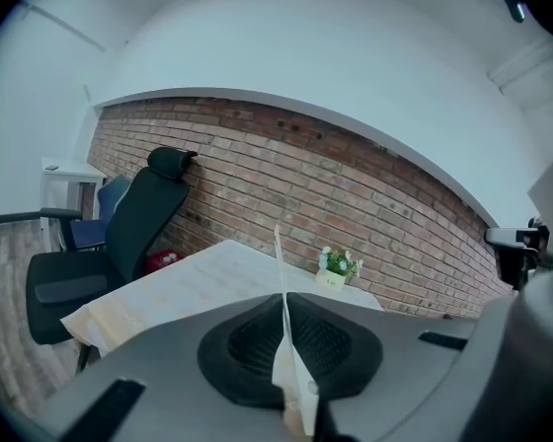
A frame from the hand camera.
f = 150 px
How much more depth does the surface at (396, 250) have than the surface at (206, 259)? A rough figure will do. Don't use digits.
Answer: five inches
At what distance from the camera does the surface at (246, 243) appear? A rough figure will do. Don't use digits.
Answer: twenty-eight inches
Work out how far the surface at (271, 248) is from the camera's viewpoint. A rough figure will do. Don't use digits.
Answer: twenty-eight inches
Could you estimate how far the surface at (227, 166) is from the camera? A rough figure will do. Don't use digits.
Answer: twenty-eight inches
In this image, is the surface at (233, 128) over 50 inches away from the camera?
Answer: no
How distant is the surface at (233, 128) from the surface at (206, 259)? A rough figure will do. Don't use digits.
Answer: twenty-five inches
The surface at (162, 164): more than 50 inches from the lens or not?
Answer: no
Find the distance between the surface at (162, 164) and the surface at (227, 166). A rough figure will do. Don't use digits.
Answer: thirteen inches
